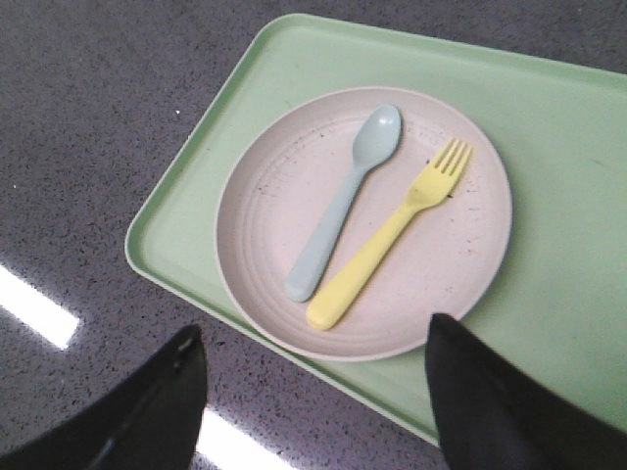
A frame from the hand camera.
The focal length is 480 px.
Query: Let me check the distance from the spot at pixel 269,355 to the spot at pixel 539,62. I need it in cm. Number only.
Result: 27.9
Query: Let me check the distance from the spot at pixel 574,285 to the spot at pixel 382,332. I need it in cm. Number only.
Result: 11.6
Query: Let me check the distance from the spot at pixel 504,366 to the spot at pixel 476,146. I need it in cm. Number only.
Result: 26.6
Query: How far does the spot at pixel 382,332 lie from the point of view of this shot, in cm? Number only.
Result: 30.4
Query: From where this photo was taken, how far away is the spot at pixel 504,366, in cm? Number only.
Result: 8.8
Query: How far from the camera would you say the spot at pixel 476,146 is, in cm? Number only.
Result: 33.0
